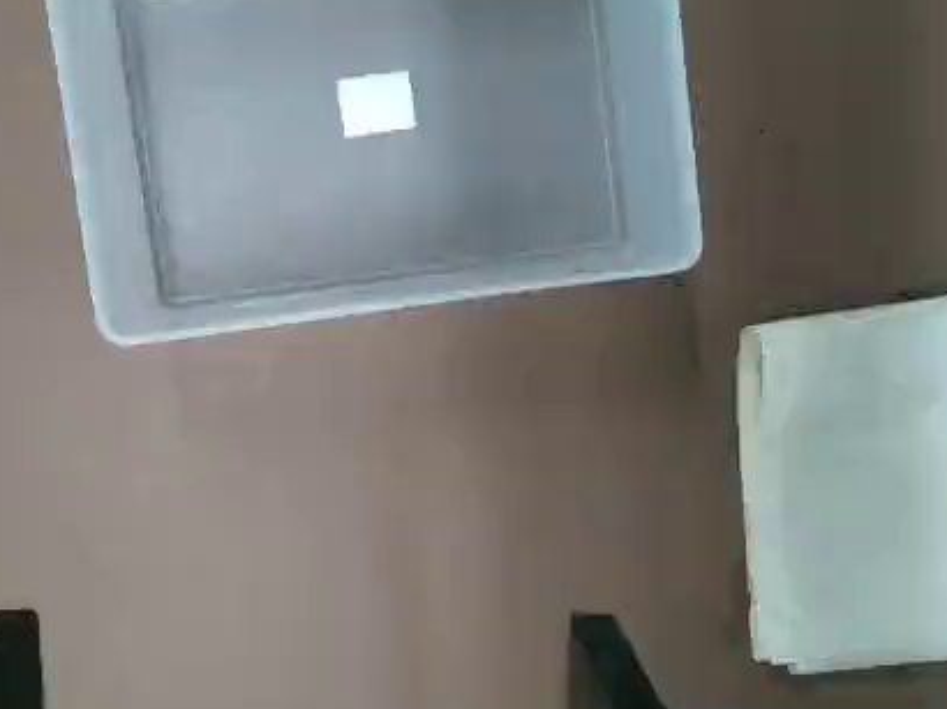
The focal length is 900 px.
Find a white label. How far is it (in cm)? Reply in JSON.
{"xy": [375, 107], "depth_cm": 56.6}
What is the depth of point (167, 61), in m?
0.564
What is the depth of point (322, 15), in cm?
56.1
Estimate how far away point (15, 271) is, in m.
0.575
